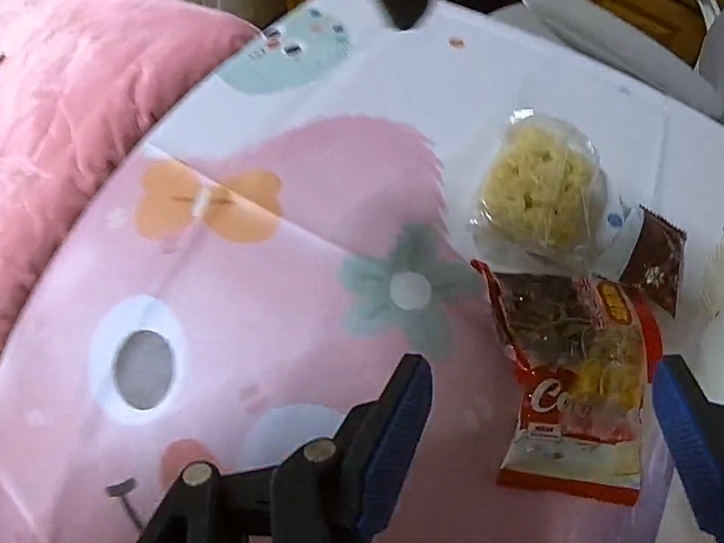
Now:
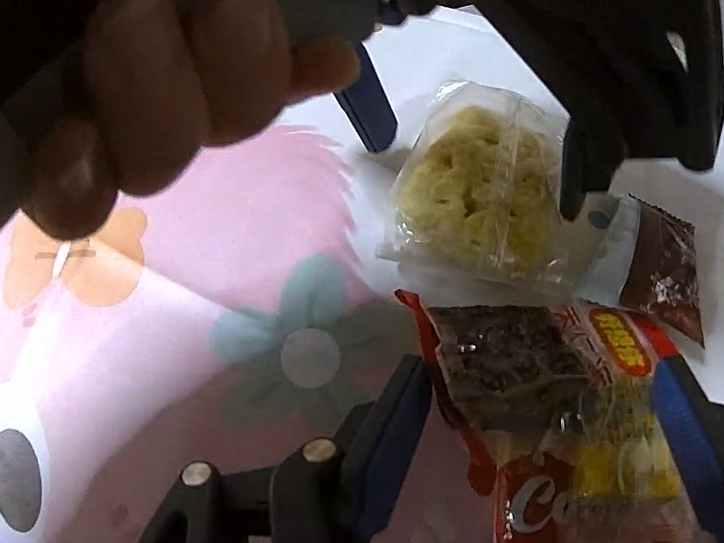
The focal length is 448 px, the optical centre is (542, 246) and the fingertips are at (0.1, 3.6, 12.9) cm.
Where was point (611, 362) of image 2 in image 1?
[606, 315]
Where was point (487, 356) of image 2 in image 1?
[529, 304]
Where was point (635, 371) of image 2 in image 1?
[621, 322]
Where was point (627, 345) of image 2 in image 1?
[618, 306]
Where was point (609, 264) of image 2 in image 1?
[617, 252]
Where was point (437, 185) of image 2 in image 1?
[507, 186]
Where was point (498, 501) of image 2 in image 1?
[525, 390]
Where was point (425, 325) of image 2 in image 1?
[491, 282]
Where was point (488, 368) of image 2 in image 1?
[530, 311]
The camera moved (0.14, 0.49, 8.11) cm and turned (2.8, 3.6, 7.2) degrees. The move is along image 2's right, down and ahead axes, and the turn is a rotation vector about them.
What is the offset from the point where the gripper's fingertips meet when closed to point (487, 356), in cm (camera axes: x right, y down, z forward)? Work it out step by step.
Same point in image 1: (529, 304)
Lens distortion: too large to triangulate
Depth: about 12.2 cm
Right of the camera = (x - centre x) * depth / focal length = (487 - 542) * 12.2 / 448 = -1.5 cm
Down from the camera = (y - centre y) * depth / focal length = (356 - 246) * 12.2 / 448 = 3.0 cm
Offset = (right, down, depth) - fingertips = (-1.5, 3.0, 12.2) - (0.1, 3.6, 12.9) = (-1.6, -0.6, -0.7) cm
If I closed now, would that point be between the fingertips? yes
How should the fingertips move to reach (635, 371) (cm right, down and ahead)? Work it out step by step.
Same point in image 1: (621, 322)
Lens distortion: too large to triangulate
Depth: about 12.4 cm
Right of the camera: about 2.7 cm
Down from the camera: about 3.6 cm
Offset = (right, down, depth) - fingertips = (2.7, 3.6, 12.4) - (0.1, 3.6, 12.9) = (2.6, 0.0, -0.5) cm
If I closed now, would that point be between the fingertips? maybe
